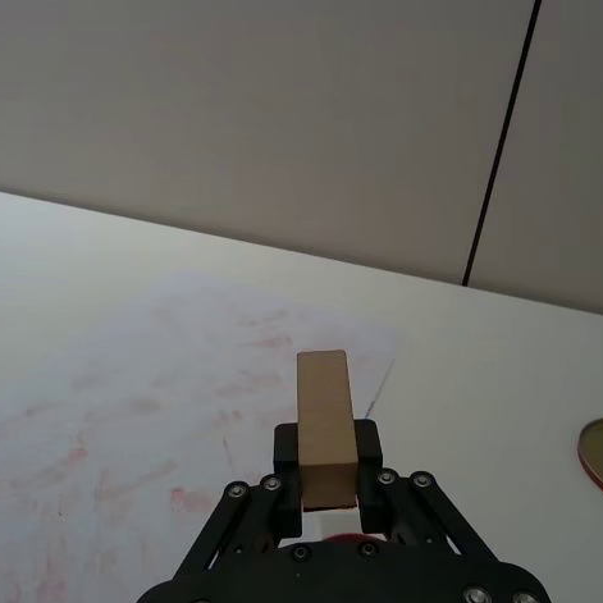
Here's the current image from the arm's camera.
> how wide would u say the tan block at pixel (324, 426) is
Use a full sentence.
Edge to edge, the tan block at pixel (324, 426) spans 1.9 cm.
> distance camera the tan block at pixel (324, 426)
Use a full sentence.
Measured from the camera, the tan block at pixel (324, 426) is 16.3 cm away.
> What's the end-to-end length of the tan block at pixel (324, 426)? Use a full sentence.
The true length of the tan block at pixel (324, 426), not its pixel size, is 5.2 cm.
